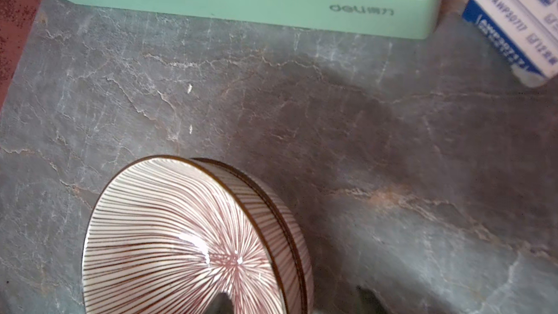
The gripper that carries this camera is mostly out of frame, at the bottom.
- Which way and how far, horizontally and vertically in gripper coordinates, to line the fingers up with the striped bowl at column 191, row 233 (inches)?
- The gripper should go 2.2in left and 1.0in down.
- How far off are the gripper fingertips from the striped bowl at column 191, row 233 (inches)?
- Around 3.4in to the striped bowl at column 191, row 233.
